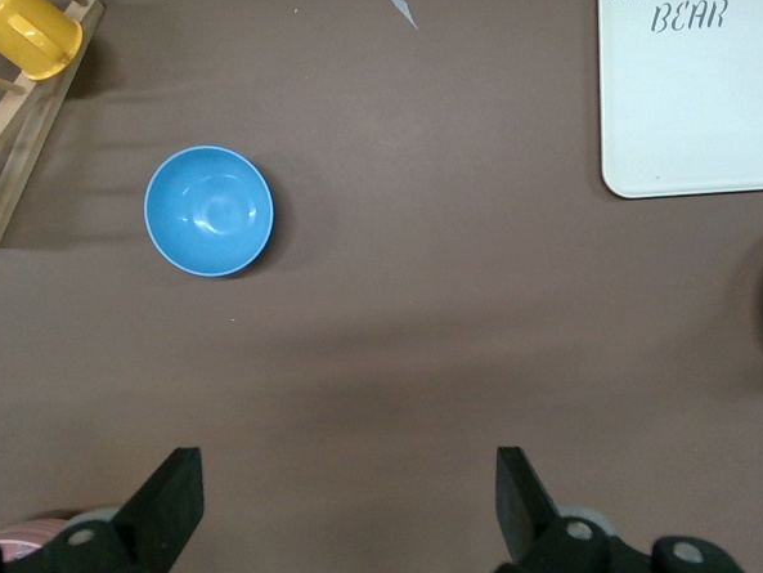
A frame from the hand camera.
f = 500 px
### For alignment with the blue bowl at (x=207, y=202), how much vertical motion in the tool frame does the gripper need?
Up: 10.2cm

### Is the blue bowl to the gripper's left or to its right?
Left

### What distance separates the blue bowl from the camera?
~54.8cm

